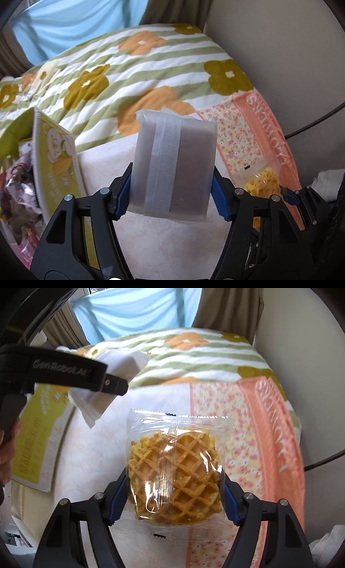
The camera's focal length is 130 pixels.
Distance from the frosted snack pack at pixel [174, 166] to the striped flower quilt at pixel [129, 70]? I need it in millimeters. Format: JSON
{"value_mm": 584}

Tell me how far into the scene the frosted snack pack at pixel [174, 166] sits, measured from the camera. I need it in millimeters. Format: JSON
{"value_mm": 91}

which is deeper the striped flower quilt at pixel [129, 70] or the surface at [267, 205]
Format: JSON
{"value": "striped flower quilt at pixel [129, 70]"}

How far is the pale floral cloth at pixel [167, 243] from where the picture was taken? I need it in millimeters. Format: JSON
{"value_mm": 164}

How far is it from the surface at [267, 205] over to the surface at [127, 57]? I need it in millimeters. Format: JSON
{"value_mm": 750}

In the actual world, the pale floral cloth at pixel [167, 243] is how far from the orange bordered cloth at pixel [254, 133]? I need it in millimeters. Format: JSON
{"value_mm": 287}

How far are the surface at [193, 98] and the surface at [279, 102] from each other? I need it in millimeters. Format: JSON
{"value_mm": 575}

